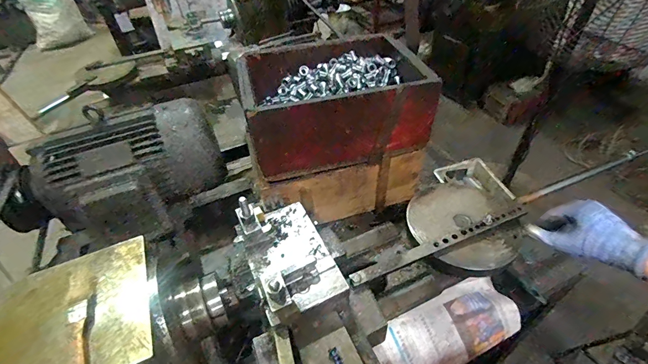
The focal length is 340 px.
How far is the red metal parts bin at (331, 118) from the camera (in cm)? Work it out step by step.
Edges: (246, 119), (441, 82)
True span ≈ 40.7 cm
Span in the image = √((441 − 246)² + (119 − 82)²) = 198 px
Distance = focal length × true span / span in the image = 340 × 40.7 / 198 = 69.9 cm
